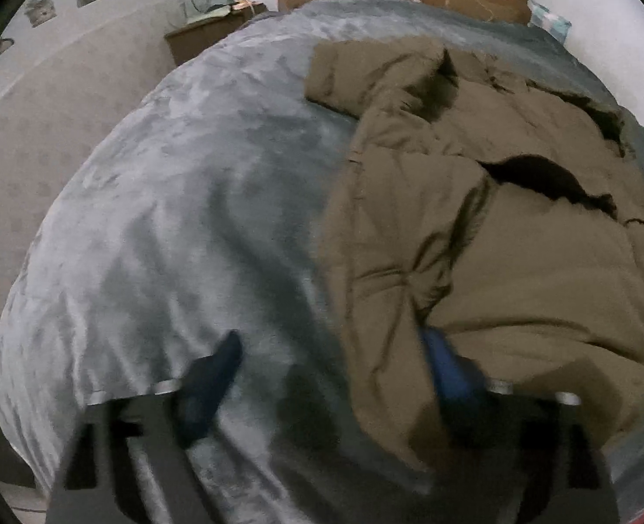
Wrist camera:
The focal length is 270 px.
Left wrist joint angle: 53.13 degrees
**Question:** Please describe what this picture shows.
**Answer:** The picture shows a brown jacket spread on a grey plush bed cover, with two dark gripper jaws in the foreground, one of them at the jacket's edge.

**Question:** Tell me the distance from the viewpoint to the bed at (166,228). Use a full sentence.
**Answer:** The camera sees the bed at (166,228) at a depth of 7.4 inches.

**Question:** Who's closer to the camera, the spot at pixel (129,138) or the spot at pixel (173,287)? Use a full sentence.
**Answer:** Of the spot at pixel (129,138) and the spot at pixel (173,287), the one in front from the camera's view is the spot at pixel (173,287).

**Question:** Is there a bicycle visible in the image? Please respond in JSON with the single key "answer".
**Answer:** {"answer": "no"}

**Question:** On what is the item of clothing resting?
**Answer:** It is lying on a bed with a grey cover.

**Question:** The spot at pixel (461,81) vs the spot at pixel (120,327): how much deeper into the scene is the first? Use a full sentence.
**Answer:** Relative to the spot at pixel (120,327), the spot at pixel (461,81) is further back by 5.5 inches.

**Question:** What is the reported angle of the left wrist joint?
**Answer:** 53.13 degrees

